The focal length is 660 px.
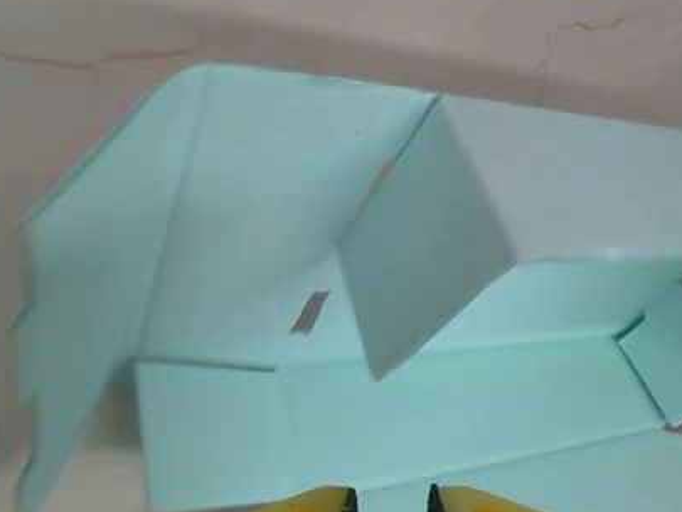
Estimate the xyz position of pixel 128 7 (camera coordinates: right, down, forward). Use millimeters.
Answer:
(-63, -74, 203)

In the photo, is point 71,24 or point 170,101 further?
point 71,24

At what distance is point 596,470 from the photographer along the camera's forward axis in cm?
23.2

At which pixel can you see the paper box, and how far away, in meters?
[517, 393], 0.225 meters

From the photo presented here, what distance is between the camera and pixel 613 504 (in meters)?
0.228

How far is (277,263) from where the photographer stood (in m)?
0.151

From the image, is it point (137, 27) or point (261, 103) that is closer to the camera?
point (261, 103)

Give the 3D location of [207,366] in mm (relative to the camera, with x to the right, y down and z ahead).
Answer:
(-34, 29, 174)

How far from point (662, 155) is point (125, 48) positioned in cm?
15.1

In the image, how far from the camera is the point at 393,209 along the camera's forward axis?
0.132m

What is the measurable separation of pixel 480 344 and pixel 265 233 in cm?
10.9

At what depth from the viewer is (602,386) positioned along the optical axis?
0.797 feet

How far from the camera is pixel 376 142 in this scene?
124 mm

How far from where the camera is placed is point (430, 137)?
0.121m

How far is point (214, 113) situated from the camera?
0.108 metres

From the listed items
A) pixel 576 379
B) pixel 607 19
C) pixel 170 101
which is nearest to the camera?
pixel 170 101

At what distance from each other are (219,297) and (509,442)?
0.117 m
